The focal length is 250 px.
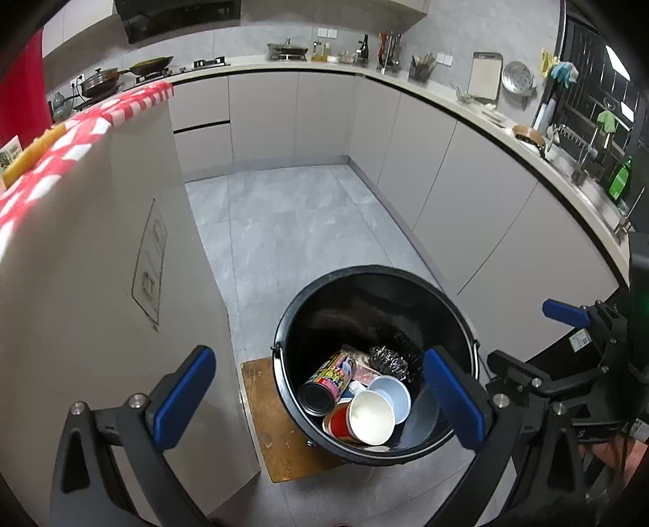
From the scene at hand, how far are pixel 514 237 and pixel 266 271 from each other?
1062mm

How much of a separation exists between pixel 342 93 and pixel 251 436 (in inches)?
76.72

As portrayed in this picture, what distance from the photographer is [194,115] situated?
3.855 ft

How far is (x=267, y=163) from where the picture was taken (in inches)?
65.62

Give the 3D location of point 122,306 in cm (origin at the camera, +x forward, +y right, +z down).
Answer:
(19.4, -19.6, 3.0)

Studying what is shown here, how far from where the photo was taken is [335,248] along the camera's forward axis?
4.184 feet

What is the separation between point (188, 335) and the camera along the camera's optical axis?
15.91 inches

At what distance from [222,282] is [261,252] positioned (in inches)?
9.84

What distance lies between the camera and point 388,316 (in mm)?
373

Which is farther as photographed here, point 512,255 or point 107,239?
point 512,255

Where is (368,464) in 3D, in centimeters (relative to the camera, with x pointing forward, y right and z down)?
(17.5, 4.8, 17.2)

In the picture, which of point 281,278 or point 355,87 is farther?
point 355,87

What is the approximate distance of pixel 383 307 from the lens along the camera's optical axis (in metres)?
0.362

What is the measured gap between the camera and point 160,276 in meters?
0.323

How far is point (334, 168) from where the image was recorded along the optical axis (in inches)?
70.69

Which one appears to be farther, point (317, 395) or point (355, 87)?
point (355, 87)

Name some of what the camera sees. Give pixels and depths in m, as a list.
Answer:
- black bucket (284,337): 0.250 m
- brown wooden board (264,422): 0.391 m
- grey tile floor (284,219): 1.377 m

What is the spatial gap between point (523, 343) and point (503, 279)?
26.8 centimetres
